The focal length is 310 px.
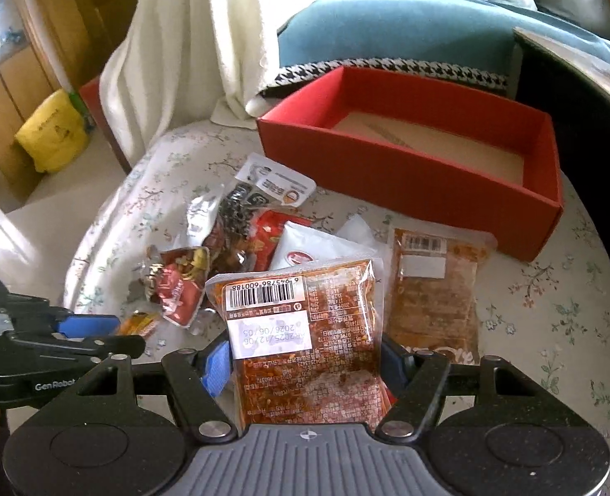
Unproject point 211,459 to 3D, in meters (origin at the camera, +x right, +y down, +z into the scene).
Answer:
(-0.017, 0.038, 0.045)

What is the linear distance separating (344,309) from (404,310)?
0.102 meters

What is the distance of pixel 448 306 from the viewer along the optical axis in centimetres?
19.3

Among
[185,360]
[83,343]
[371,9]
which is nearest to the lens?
[185,360]

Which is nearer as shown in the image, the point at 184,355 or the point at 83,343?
the point at 184,355

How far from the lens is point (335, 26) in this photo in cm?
34.3

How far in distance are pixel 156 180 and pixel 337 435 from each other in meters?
0.399

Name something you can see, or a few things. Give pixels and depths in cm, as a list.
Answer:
- teal cushion (412, 31): 33.1 cm
- barcode label (269, 294): 12.4 cm
- open red box (412, 151): 22.0 cm
- cream cloth (176, 52): 37.4 cm

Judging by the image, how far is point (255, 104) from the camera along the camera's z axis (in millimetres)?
405

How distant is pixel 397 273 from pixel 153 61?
18.87 inches

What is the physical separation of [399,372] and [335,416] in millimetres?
39

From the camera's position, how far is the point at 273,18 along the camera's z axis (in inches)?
12.71

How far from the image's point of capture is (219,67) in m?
0.362

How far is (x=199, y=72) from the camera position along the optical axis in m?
0.406

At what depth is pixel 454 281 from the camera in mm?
200

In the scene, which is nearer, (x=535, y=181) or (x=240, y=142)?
(x=535, y=181)

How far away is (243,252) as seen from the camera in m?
0.243

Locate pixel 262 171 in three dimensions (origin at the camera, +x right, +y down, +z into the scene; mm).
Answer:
(-41, -75, 294)
